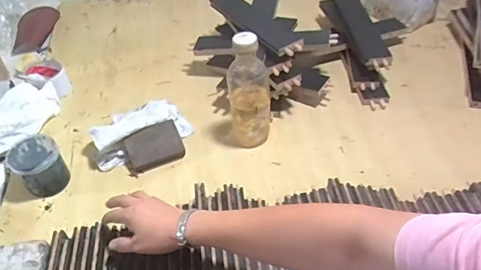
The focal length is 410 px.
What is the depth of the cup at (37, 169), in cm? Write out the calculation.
Opposite edges: (19, 141), (63, 190)
Real span ≈ 11.8 cm
Span in pixels = √((63 - 19)² + (190 - 141)²) = 66 px
Distance = focal length · real span / span in pixels = 410 · 11.8 / 66 = 73.3 cm
